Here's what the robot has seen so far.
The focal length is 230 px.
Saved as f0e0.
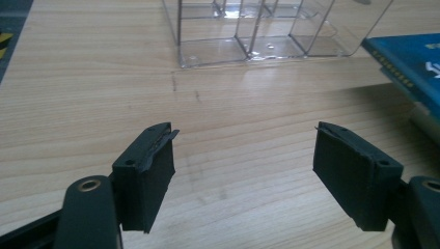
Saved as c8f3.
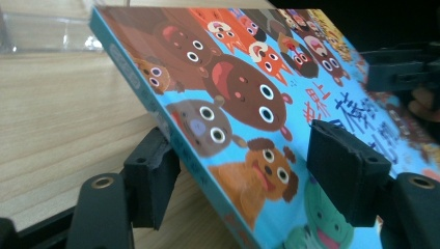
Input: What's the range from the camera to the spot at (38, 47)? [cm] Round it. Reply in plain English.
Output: Around 17 cm.
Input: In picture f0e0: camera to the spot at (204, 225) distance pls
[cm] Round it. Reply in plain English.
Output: Its depth is about 15 cm.
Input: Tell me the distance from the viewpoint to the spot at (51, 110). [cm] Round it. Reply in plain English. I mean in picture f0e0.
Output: Roughly 19 cm from the viewpoint.
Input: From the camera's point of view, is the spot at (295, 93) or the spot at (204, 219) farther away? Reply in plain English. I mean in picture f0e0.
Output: The spot at (295, 93), by depth.
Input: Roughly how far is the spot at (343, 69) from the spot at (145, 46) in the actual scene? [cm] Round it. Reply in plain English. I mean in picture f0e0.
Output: Roughly 24 cm.
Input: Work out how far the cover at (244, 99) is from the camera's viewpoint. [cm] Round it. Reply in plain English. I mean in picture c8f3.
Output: Somewhere near 10 cm.
